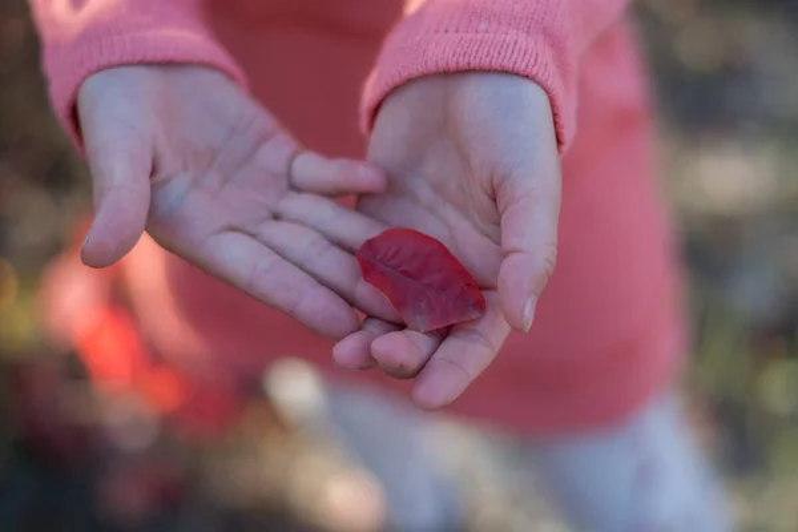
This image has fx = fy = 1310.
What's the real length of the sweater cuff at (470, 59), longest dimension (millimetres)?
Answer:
Estimated 69 mm.
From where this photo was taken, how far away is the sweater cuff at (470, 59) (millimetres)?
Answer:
The sweater cuff at (470, 59) sits about 472 mm away.
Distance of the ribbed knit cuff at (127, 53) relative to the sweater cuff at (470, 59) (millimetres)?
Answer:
Close to 133 mm.
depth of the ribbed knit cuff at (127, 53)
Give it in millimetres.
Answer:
Depth: 500 mm.
